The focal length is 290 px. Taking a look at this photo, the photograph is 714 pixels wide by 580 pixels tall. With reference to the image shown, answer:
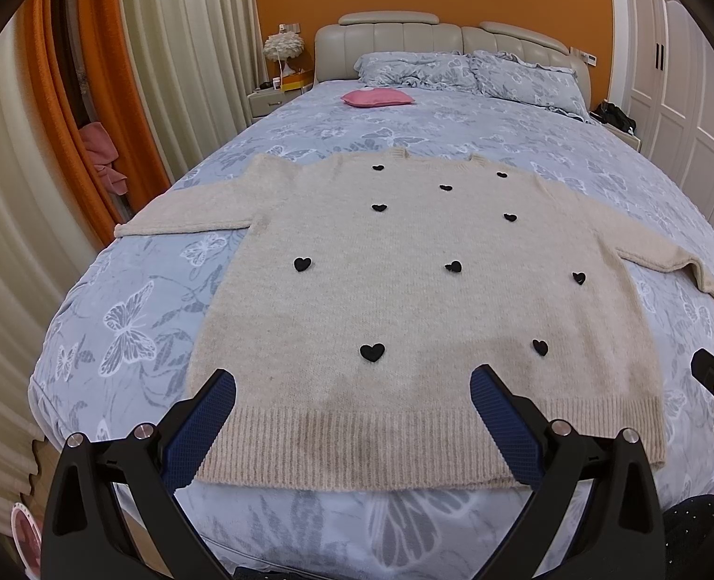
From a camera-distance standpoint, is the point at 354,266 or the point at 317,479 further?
the point at 354,266

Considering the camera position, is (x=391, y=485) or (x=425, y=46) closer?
(x=391, y=485)

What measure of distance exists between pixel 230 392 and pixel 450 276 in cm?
23.9

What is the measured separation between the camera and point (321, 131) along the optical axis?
26.05 inches

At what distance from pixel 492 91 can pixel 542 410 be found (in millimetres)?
1431

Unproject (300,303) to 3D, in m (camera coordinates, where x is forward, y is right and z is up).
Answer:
(0.274, -0.055, -0.013)

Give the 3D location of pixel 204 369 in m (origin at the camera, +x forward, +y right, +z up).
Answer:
(0.226, -0.137, -0.072)

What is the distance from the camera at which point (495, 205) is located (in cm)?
37.5

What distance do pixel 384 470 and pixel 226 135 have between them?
5.995ft

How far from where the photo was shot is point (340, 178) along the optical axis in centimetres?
45.0

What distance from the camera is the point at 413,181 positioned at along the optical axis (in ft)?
1.406

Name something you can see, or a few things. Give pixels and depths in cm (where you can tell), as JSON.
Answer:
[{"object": "padded headboard", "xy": [445, 35]}, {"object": "beige knit sweater", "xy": [412, 299], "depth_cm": 26.5}, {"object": "ribbed hem", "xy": [351, 443], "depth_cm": 18.5}, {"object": "pink cushion", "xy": [378, 98], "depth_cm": 82.8}]

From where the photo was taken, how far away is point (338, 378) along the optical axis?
218mm

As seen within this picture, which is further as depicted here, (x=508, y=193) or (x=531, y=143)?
(x=531, y=143)

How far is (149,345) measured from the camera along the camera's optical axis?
9.84 inches

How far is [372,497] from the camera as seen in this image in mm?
160

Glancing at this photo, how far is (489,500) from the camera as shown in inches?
5.80

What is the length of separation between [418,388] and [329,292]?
0.415 ft
